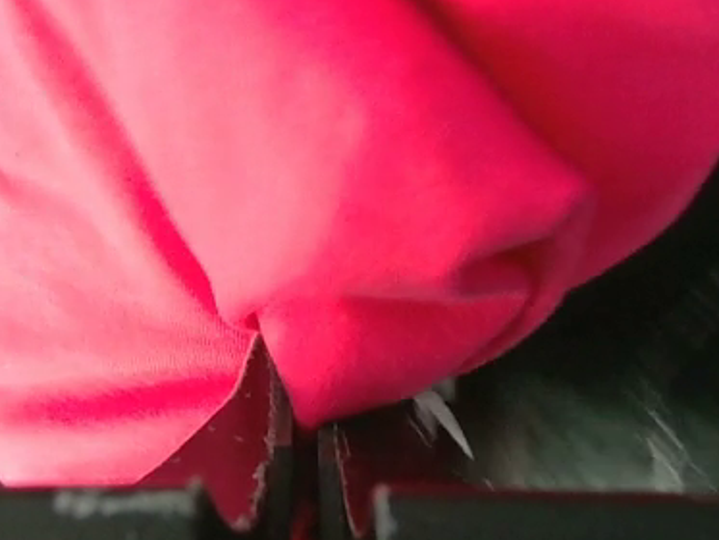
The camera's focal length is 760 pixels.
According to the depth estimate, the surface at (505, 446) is 138 millimetres from the camera.
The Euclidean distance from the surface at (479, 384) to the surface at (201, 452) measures 63 millimetres.
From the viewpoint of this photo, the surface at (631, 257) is 111 millimetres away.
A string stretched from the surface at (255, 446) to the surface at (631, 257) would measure 60 millimetres.
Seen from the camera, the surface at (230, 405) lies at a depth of 106 millimetres.
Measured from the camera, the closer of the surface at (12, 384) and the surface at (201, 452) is the surface at (201, 452).
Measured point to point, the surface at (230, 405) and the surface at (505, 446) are 56 millimetres apart.
